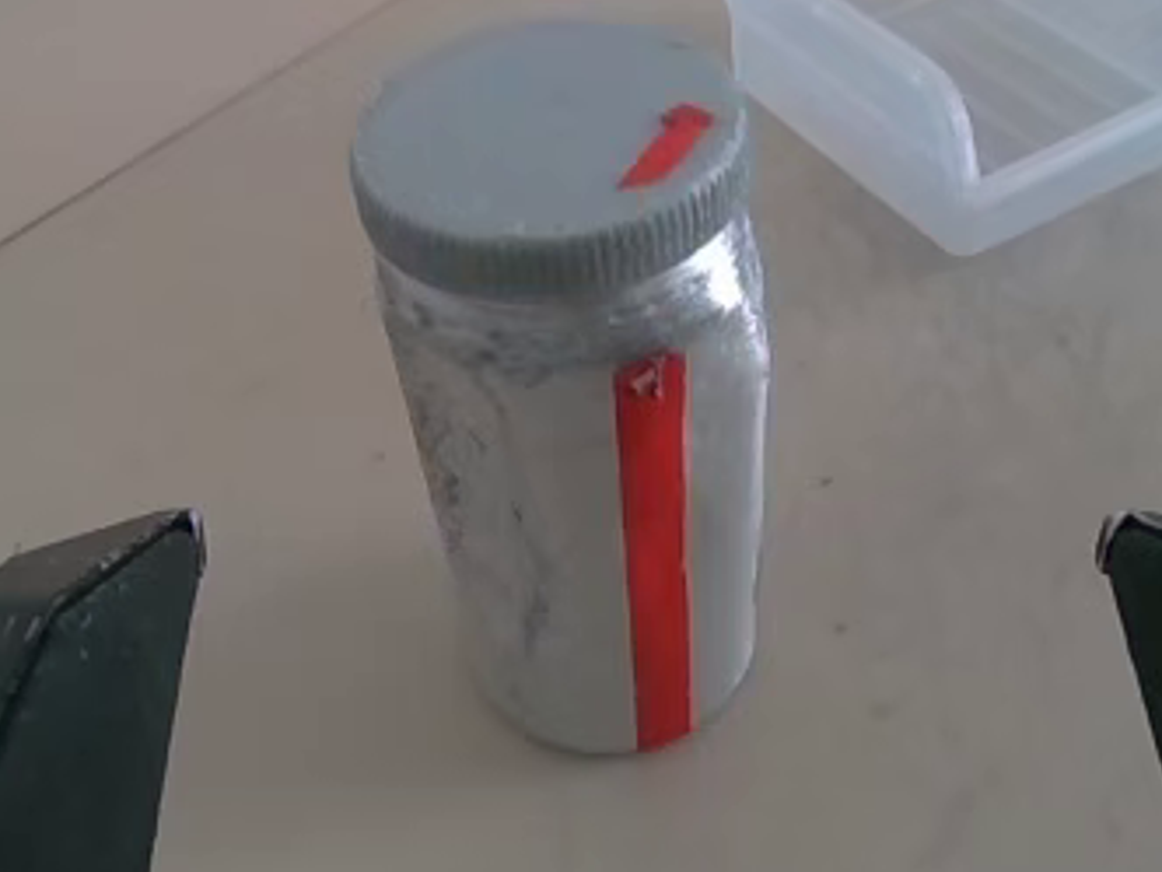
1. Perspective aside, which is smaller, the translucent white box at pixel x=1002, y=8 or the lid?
The lid
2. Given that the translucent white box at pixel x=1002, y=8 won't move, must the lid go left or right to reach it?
Right
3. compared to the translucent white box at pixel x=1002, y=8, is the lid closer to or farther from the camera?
Closer
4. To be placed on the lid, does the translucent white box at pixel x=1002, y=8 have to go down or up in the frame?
Down
